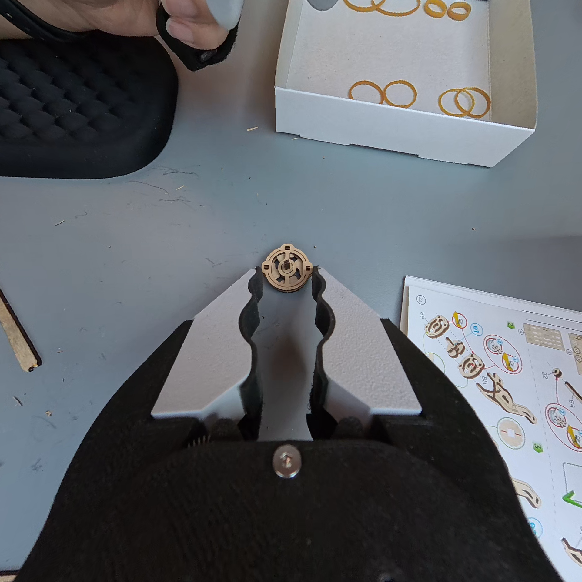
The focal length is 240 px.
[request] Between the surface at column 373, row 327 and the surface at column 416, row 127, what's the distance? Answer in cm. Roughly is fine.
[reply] roughly 15 cm
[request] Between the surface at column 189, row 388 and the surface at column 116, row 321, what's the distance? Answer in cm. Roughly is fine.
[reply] roughly 12 cm
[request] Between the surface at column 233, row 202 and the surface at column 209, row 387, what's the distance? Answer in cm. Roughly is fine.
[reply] roughly 14 cm
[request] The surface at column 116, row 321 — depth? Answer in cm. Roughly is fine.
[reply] roughly 15 cm
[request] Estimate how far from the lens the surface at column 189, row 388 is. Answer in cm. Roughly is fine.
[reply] roughly 7 cm
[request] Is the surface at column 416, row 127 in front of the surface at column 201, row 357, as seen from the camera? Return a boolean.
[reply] false
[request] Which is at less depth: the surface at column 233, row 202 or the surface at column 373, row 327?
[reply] the surface at column 373, row 327
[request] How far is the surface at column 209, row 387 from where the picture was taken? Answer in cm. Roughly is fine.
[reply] roughly 7 cm
